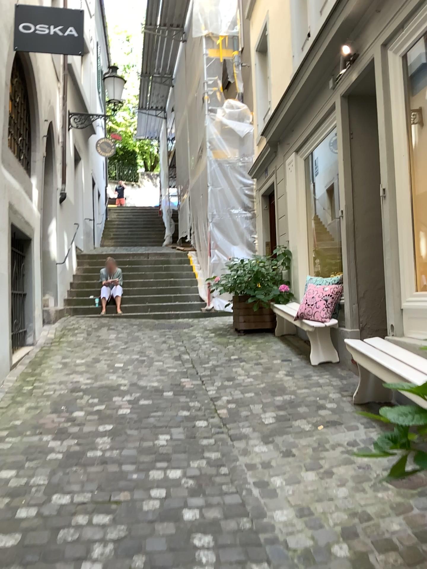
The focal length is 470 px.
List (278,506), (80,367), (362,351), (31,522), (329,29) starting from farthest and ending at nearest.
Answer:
(80,367) > (329,29) > (362,351) > (278,506) > (31,522)

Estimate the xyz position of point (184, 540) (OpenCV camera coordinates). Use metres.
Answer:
(-0.13, 1.11, 2.04)

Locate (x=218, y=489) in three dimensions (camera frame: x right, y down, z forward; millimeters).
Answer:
(19, 1077, 2480)

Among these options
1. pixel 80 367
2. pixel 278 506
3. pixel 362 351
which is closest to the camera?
pixel 278 506

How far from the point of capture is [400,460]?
5.17ft

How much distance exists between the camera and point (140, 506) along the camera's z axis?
229cm

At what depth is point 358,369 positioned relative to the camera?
12.4 feet

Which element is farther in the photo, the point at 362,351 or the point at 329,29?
the point at 329,29

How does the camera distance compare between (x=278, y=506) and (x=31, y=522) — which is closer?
(x=31, y=522)

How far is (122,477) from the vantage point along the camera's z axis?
257 cm

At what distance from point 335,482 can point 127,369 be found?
9.32 ft

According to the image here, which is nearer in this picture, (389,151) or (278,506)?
(278,506)

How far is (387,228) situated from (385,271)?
1.15 feet

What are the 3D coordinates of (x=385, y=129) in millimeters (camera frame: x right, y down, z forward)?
(1302, -1177, 3627)

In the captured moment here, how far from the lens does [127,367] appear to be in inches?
195

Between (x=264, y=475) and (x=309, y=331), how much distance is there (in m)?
2.36

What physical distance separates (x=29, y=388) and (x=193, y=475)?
218 cm

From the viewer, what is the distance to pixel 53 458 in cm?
281

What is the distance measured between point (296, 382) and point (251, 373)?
52cm

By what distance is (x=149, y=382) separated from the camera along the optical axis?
14.5ft

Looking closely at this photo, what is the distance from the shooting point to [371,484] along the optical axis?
244 cm

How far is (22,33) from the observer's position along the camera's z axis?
389cm

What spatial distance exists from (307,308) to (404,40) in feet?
8.12
